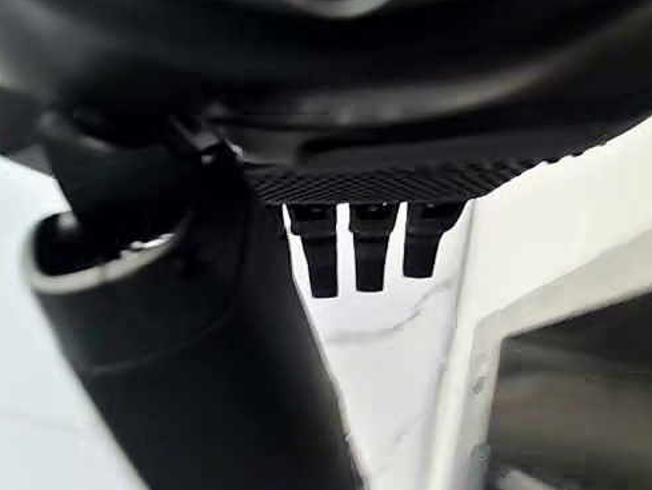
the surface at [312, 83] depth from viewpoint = 49 millimetres
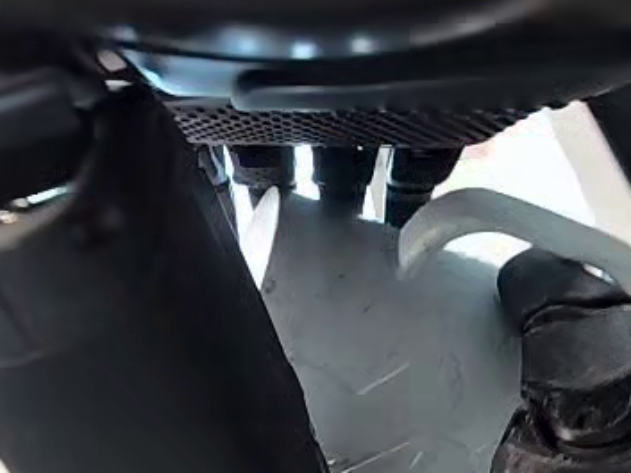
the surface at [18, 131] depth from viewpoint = 53 millimetres
